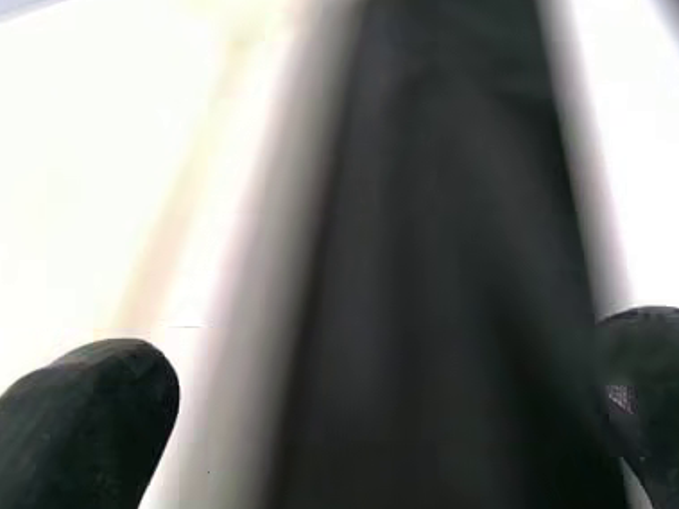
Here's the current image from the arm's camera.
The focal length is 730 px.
The 3D distance between the spot at <651, 389> and the spot at <110, 382> comes to 6cm.
Between the spot at <4, 434> and the spot at <142, 422>, the distance is 2cm.
From the lens, the spot at <95, 366> is about 8cm away.
The spot at <622, 285> lies at roughly 19cm from the camera.
The range from the camera to the spot at <651, 389> is 8cm.
